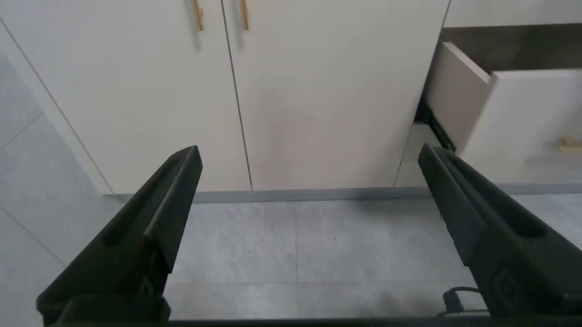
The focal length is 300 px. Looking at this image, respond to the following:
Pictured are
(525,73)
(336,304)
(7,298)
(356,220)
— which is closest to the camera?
(525,73)

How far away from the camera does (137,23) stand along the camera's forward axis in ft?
1.75

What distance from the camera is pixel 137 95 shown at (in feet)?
2.08

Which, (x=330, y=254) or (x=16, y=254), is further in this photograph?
(x=330, y=254)

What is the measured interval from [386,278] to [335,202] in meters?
0.29

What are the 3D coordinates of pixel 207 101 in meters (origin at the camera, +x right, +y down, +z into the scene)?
(-0.184, -0.143, 0.649)

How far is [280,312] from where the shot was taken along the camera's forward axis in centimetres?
69.8

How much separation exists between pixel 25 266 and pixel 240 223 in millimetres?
496

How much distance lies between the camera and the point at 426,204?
933 millimetres

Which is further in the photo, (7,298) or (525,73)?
(7,298)

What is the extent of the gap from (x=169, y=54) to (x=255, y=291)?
1.904ft

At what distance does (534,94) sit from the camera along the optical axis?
446 mm

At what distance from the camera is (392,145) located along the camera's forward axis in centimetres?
75.0

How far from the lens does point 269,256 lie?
0.81 m

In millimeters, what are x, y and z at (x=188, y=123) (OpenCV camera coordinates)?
(-239, -100, 685)

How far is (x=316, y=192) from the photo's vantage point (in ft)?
3.10

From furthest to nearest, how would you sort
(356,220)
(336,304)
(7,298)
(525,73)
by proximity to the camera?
(356,220) > (336,304) > (7,298) > (525,73)

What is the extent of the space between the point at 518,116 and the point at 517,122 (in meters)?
0.01

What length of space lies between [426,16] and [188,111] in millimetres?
523

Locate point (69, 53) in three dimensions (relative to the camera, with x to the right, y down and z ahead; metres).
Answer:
(-0.432, -0.219, 0.564)

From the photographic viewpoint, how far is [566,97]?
1.475 feet

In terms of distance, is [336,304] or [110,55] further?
[336,304]

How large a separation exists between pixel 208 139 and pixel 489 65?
654 millimetres
